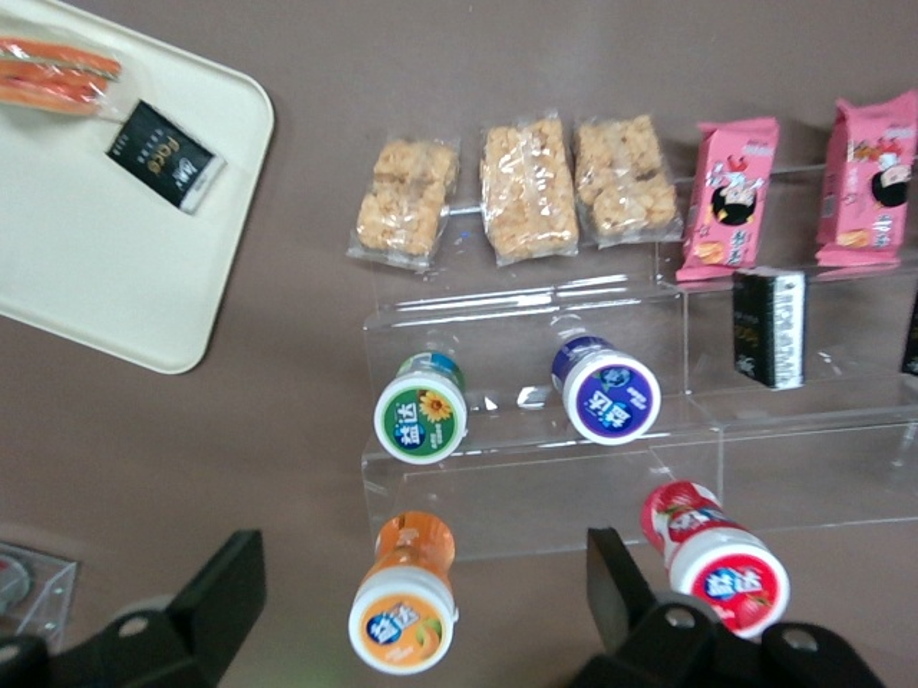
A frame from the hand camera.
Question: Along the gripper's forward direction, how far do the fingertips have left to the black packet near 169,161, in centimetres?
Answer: Close to 30.6 centimetres.

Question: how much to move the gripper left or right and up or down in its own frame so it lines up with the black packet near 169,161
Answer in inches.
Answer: You'd move 9.0 inches to the left and 6.4 inches up.

